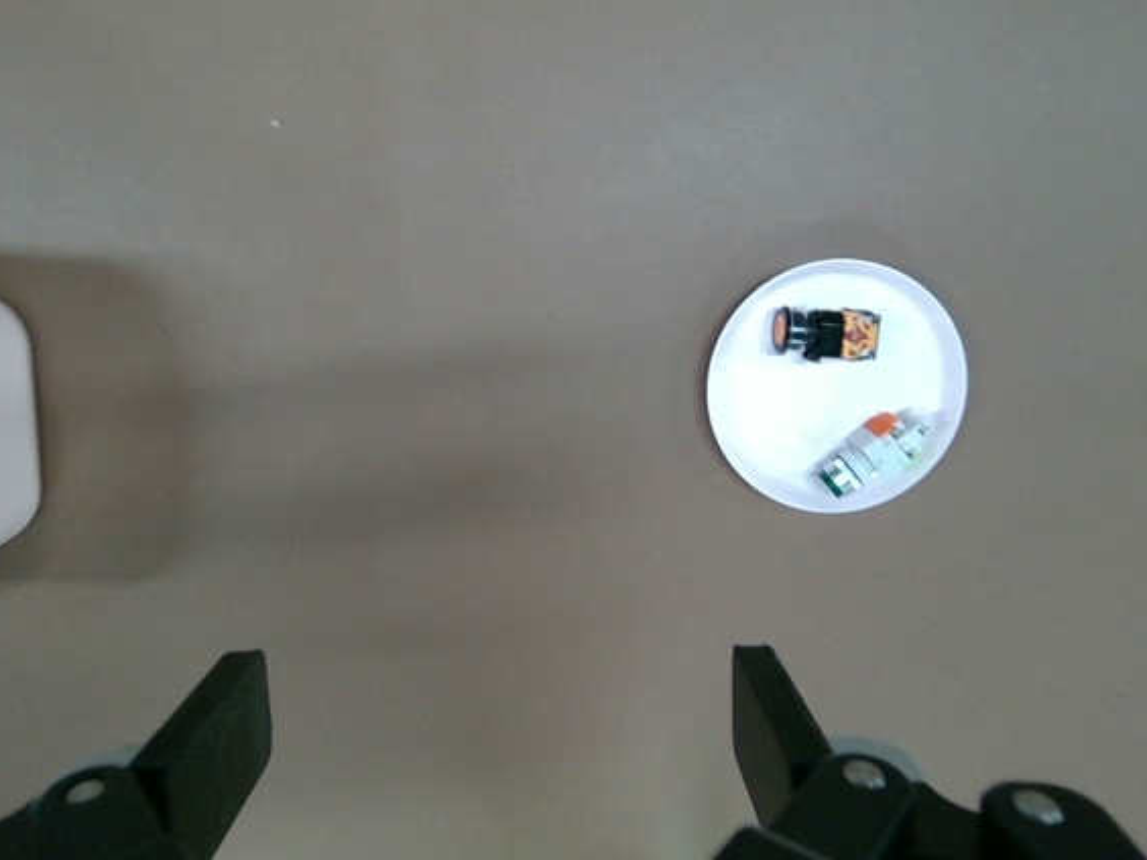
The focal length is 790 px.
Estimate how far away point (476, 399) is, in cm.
59.2
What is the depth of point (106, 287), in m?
0.59
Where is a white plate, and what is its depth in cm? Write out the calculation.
Pixel: (783, 411)
Endpoints: (708, 386), (967, 386)
Span in pixels = 967 - 708 = 259 px
Actual span ≈ 18.6 cm
Depth = focal length · actual span / span in pixels = 790 · 18.6 / 259 = 56.7 cm
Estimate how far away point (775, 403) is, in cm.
58.2
